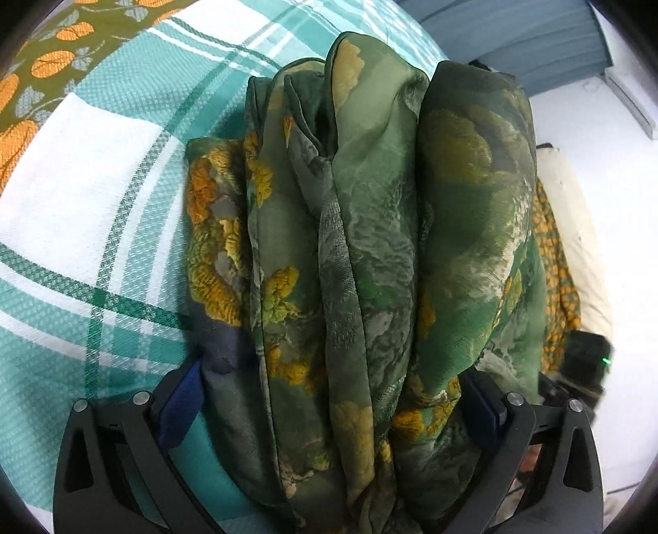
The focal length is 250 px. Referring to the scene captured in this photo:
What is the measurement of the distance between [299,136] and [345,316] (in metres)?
0.050

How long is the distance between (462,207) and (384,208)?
0.87 inches

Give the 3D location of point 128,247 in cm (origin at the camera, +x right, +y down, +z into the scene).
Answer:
(-6.8, -0.8, 6.7)

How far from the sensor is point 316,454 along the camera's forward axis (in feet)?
0.227

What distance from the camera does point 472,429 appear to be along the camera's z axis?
69mm

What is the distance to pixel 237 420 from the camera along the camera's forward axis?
75 millimetres

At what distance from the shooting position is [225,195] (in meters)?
0.084

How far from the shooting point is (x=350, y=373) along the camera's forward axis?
6.3cm

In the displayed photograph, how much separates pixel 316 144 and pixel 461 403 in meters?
0.101

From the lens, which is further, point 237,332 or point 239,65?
point 239,65

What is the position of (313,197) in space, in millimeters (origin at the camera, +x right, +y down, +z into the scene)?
(-4, -20, 66)

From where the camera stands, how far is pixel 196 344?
0.268 feet

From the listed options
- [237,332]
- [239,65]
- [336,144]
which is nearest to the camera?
[336,144]

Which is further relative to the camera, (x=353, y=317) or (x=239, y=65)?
(x=239, y=65)

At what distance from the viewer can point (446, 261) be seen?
64 mm

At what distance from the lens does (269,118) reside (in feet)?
0.234

